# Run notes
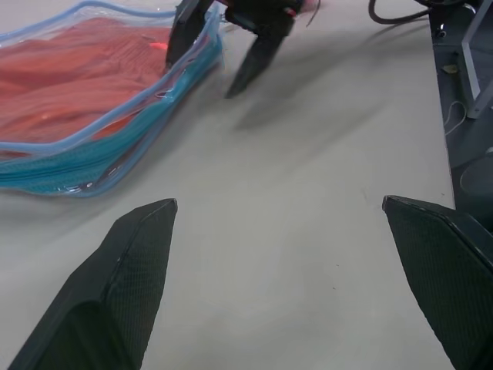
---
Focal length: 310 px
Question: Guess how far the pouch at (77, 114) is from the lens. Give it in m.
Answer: About 0.201 meters

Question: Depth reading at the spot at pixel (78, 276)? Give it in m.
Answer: About 0.060 meters

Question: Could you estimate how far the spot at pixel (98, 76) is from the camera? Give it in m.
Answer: About 0.232 meters

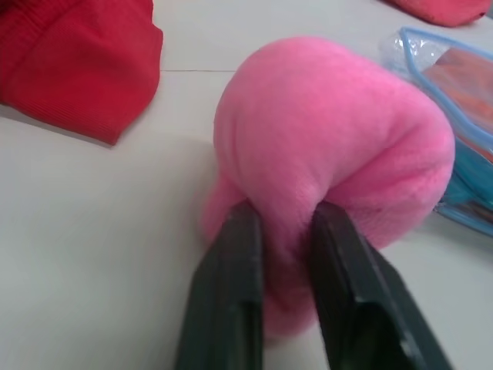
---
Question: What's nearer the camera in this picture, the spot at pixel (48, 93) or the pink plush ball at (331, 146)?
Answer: The pink plush ball at (331, 146)

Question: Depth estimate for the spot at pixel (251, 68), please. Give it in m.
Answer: About 0.087 meters

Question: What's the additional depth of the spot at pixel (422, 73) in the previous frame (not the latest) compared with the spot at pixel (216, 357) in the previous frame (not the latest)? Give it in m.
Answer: About 0.157 meters

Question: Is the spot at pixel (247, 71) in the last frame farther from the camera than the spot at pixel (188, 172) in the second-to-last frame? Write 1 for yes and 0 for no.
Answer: 0

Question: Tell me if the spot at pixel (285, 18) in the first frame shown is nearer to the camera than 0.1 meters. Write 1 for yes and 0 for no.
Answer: 0

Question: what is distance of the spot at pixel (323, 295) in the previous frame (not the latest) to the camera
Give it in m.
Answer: About 0.138 meters

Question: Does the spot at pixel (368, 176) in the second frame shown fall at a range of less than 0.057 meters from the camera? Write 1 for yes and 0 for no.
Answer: 0

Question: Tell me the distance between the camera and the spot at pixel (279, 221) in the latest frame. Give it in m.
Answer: About 0.076 meters

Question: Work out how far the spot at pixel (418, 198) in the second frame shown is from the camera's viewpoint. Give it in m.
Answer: About 0.085 meters

